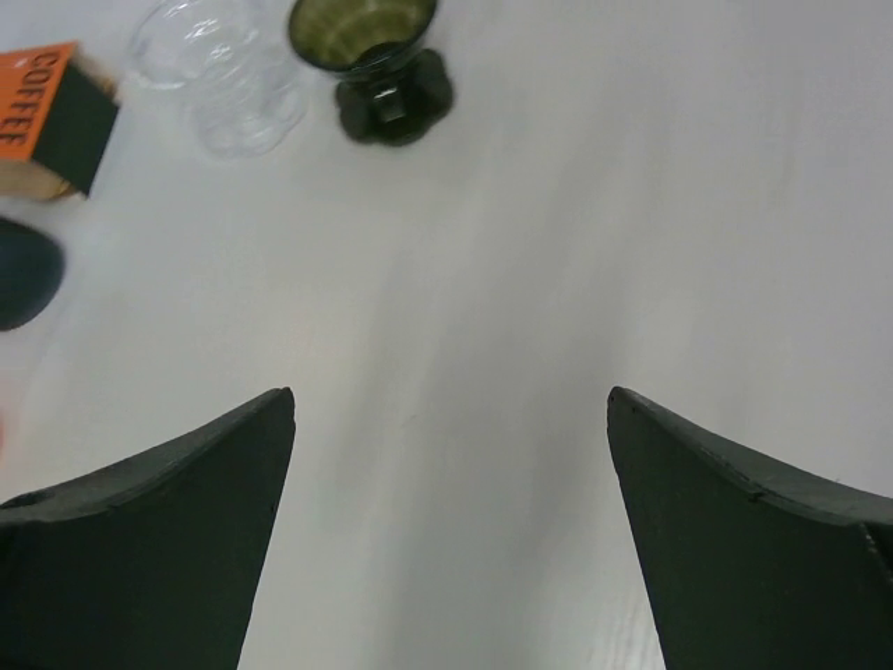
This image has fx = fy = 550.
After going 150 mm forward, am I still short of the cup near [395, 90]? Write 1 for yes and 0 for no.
1

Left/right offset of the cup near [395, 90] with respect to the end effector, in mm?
Left: 37 mm.

